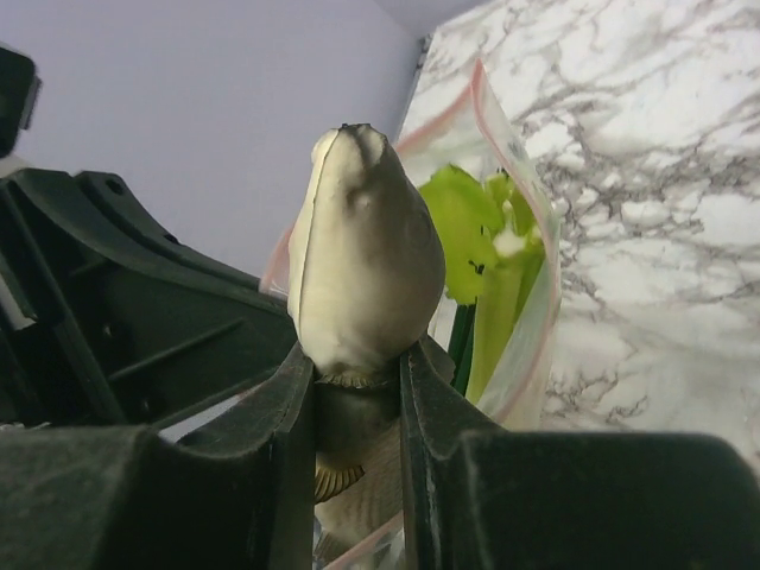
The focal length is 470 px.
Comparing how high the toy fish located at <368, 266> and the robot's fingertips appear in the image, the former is higher.
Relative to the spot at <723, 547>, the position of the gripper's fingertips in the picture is higher.
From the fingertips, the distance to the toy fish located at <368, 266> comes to 4.6 cm.
